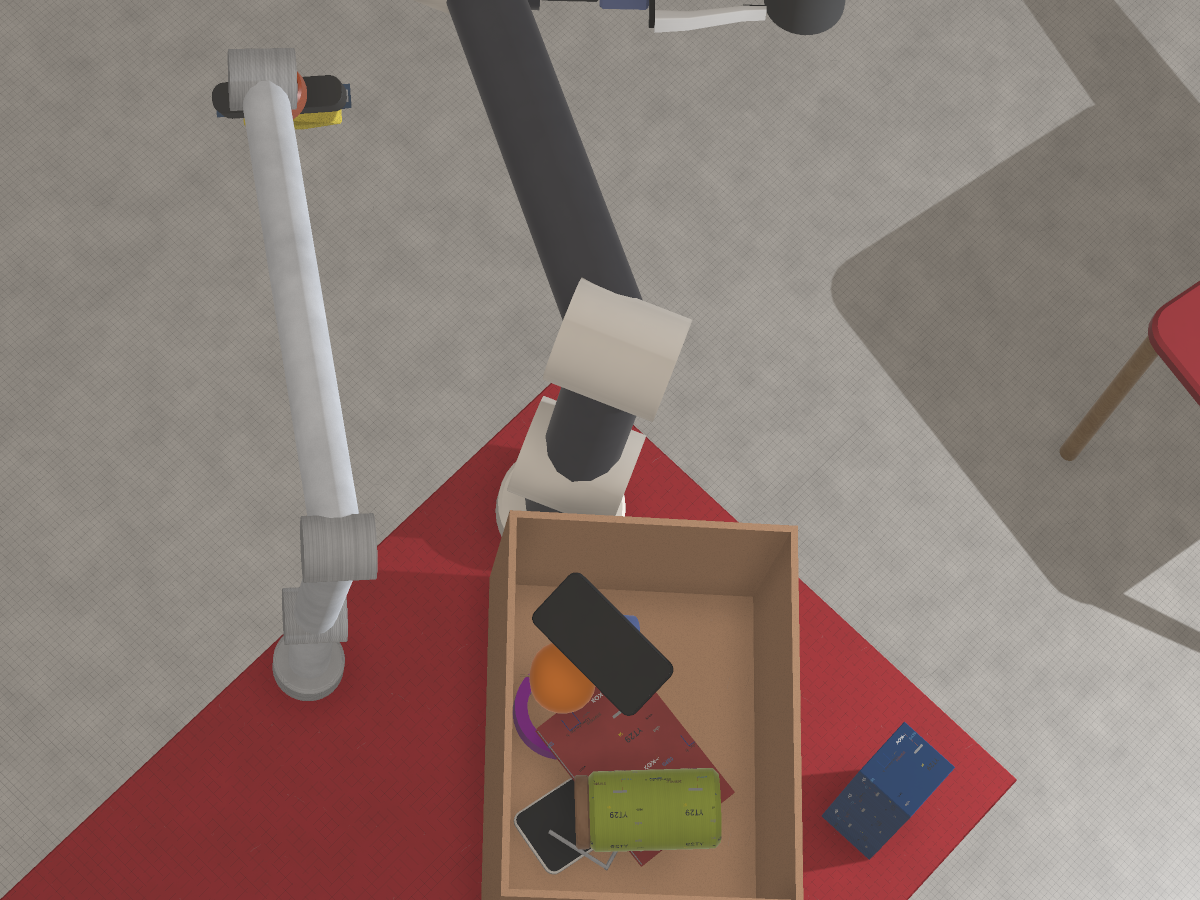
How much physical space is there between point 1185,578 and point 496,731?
5.170 ft

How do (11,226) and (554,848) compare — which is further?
(11,226)

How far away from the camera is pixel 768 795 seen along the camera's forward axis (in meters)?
3.02

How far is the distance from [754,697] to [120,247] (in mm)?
1458

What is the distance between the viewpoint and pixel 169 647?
396.5cm

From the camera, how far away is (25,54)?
425.9 centimetres

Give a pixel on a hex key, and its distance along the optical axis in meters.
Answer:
[584, 853], 3.042 meters

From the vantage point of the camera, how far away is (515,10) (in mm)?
2980

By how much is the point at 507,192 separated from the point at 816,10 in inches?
51.14

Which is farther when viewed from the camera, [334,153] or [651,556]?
[334,153]

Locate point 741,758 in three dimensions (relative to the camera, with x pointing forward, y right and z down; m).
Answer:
(3.113, 0.153, 0.334)

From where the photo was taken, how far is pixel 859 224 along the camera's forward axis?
433.9 centimetres

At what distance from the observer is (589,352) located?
109.32 inches

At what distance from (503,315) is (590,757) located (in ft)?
4.22

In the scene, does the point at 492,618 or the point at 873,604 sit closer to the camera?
the point at 492,618

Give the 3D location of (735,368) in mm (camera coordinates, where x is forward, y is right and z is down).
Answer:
(4227, 199, -120)

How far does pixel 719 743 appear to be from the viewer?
3115mm

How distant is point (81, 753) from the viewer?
153.41 inches

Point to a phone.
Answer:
(602, 644)
